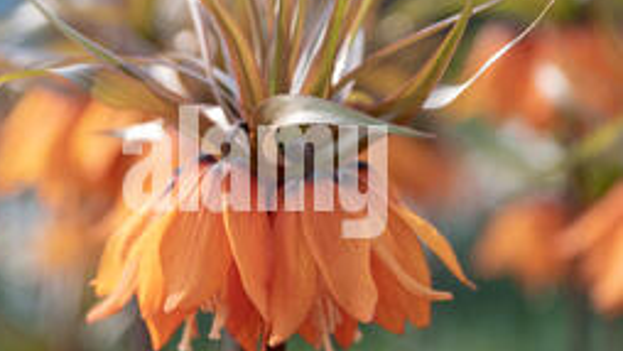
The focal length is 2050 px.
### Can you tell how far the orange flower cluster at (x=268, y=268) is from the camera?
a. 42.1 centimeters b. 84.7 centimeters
b

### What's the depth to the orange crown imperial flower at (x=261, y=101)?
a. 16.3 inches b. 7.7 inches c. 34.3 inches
c

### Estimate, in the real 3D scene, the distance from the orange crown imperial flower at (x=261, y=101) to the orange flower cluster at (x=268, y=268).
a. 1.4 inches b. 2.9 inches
b

